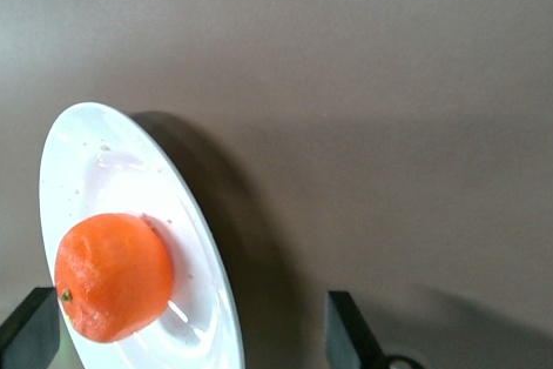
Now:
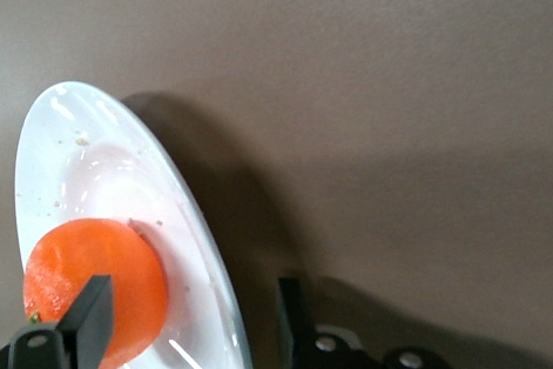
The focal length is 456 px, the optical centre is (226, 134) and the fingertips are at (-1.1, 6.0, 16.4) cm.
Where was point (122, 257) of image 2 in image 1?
[139, 251]
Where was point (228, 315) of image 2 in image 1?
[230, 308]
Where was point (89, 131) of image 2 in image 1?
[108, 139]
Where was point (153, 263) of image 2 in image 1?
[162, 254]
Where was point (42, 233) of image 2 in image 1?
[71, 224]
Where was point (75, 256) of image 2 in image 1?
[102, 249]
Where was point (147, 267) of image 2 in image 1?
[157, 257]
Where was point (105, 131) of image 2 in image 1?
[123, 142]
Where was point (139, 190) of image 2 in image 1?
[153, 192]
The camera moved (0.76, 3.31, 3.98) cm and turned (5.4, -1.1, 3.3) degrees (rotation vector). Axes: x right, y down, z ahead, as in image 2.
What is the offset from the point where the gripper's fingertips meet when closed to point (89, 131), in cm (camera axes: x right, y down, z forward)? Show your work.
Same point in image 1: (108, 139)
Lens distortion: small
Corrected for the turn = (108, 139) rotated by (-5.4, 1.1, -3.3) degrees = (118, 189)
Shift in y = 189 - 131 = 58 px
Pixels from centre = 189 - 134 = 55 px
Depth = (focal length * move down - pixels from centre * move ahead) / shift = (456 * 3.31 - 55 * 3.98) / 58 = (1509.36 - 218.9) / 58 = 1290.46 / 58 = 22.2 cm
Right of the camera = (x - centre x) * depth / focal length = (89 - 226) * 22.2 / 456 = -6.7 cm
Down from the camera = (y - centre y) * depth / focal length = (131 - 134) * 22.2 / 456 = -0.1 cm
From the fingertips = (right, down, depth) - fingertips = (-6.7, -0.1, 22.2) - (-1.1, 6.0, 16.4) = (-5.6, -6.1, 5.8) cm
Between the fingers? no
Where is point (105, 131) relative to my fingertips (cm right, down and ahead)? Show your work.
Same point in image 1: (123, 142)
Lens distortion: small
Corrected for the turn = (123, 142) rotated by (-5.4, 1.1, -3.3) degrees = (133, 191)
Shift in y = 191 - 131 = 60 px
Pixels from centre = 191 - 134 = 57 px
Depth = (focal length * move down - pixels from centre * move ahead) / shift = (456 * 3.31 - 57 * 3.98) / 60 = (1509.36 - 226.86) / 60 = 1282.5 / 60 = 21.4 cm
Right of the camera = (x - centre x) * depth / focal length = (105 - 226) * 21.4 / 456 = -5.7 cm
Down from the camera = (y - centre y) * depth / focal length = (131 - 134) * 21.4 / 456 = -0.1 cm
From the fingertips = (right, down, depth) - fingertips = (-5.7, -0.1, 21.4) - (-1.1, 6.0, 16.4) = (-4.6, -6.1, 5.0) cm
Between the fingers? no
